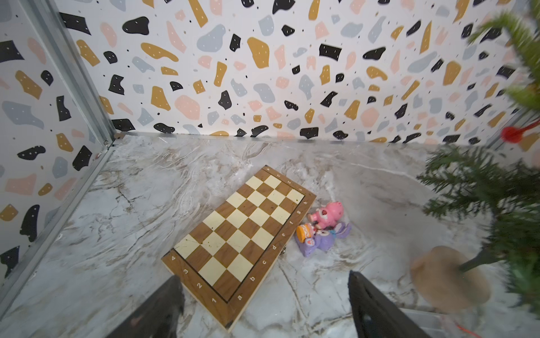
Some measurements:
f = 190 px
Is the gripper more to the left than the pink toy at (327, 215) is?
yes

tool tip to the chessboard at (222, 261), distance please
18.2 cm

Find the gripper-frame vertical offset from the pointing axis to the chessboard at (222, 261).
down 12.4 cm

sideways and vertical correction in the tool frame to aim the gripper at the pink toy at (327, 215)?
right 10.6 cm, then down 11.9 cm

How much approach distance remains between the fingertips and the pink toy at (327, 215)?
20.4 cm

